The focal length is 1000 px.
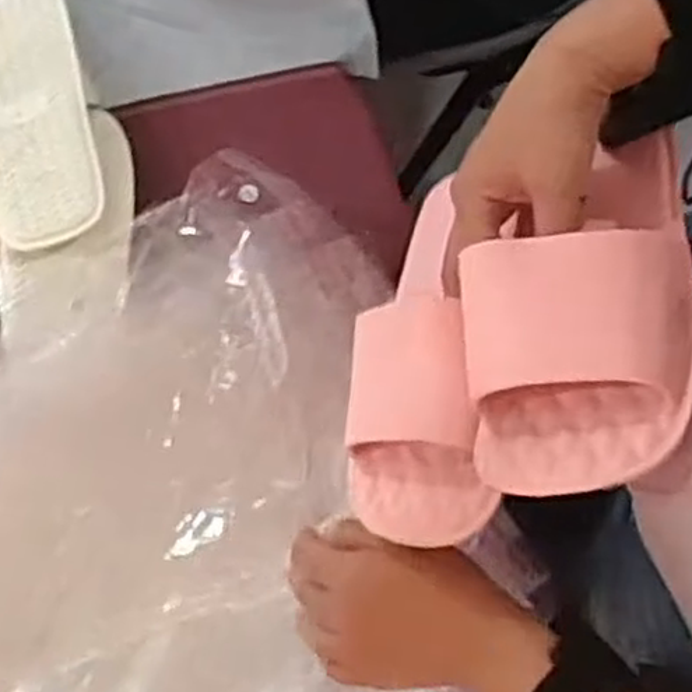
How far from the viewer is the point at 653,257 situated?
1.488 ft

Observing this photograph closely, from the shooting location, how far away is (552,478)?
0.43 metres

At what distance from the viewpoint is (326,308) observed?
0.64m

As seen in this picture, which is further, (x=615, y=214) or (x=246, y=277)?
(x=246, y=277)

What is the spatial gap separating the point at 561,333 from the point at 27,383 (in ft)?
1.15

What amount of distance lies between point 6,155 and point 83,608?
0.964ft

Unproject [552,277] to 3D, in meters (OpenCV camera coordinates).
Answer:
(0.093, -0.032, 0.451)

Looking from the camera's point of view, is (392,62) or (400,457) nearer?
(400,457)

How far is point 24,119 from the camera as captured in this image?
0.66m

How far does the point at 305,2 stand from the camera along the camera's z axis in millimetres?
739

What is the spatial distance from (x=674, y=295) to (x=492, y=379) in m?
0.09

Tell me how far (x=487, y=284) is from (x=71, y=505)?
312 millimetres

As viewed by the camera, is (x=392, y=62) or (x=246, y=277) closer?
(x=246, y=277)

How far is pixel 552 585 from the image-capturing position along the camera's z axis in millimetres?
638

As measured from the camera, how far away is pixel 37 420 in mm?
628

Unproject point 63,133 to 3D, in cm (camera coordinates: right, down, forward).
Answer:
(-19.0, -14.4, 65.4)

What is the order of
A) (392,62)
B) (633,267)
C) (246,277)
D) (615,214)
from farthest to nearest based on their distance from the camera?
(392,62) → (246,277) → (615,214) → (633,267)

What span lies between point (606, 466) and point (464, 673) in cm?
13.7

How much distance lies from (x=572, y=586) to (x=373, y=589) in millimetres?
178

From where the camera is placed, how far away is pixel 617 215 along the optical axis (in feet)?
1.65

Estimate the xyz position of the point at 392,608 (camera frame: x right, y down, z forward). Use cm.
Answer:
(2.2, 12.5, 50.2)

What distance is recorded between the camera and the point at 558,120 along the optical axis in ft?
1.48

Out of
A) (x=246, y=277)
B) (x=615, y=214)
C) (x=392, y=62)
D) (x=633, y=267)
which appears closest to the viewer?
(x=633, y=267)
